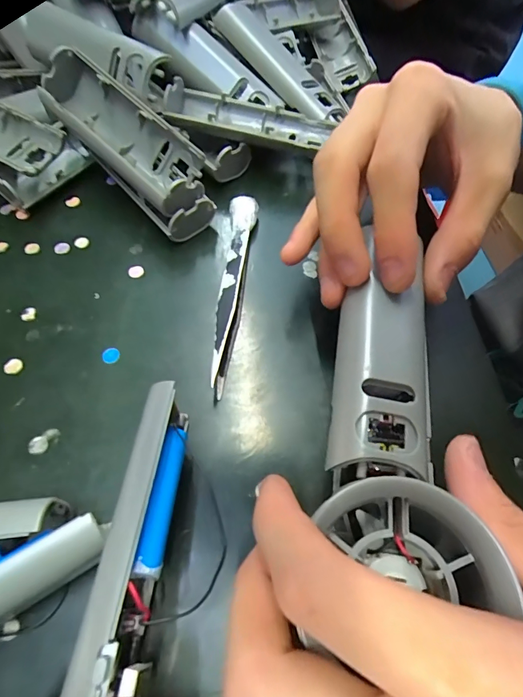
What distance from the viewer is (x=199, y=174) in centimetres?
21.3

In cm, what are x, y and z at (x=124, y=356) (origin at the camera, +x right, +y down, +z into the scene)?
(-6.8, 0.4, 19.2)

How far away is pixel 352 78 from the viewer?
29.9 centimetres

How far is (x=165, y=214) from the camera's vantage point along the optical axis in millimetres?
208

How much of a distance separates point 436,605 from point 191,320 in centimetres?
15.8

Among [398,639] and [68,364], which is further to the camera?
[68,364]

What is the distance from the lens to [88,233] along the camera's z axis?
0.229 m

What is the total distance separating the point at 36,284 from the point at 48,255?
0.068 ft

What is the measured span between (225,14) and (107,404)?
25.7 cm

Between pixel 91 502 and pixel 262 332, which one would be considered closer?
pixel 91 502

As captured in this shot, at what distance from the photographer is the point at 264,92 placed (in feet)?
0.814

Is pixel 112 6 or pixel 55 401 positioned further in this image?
pixel 112 6

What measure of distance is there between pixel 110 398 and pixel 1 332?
0.234 ft

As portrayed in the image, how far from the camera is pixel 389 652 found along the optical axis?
0.074 metres

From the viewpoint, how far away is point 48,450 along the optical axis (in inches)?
6.72

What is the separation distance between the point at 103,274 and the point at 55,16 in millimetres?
169

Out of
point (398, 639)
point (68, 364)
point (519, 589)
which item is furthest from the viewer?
point (68, 364)

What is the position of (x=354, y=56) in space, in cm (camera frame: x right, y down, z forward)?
(7.4, -23.3, 30.8)

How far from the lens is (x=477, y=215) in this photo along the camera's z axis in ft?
0.536

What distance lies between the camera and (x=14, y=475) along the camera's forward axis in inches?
6.52

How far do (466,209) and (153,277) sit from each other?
0.514 feet

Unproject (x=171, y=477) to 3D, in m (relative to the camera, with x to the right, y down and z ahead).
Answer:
(-0.033, 0.047, 0.141)

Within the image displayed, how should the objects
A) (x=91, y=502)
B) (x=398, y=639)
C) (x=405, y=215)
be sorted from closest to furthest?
(x=398, y=639)
(x=405, y=215)
(x=91, y=502)
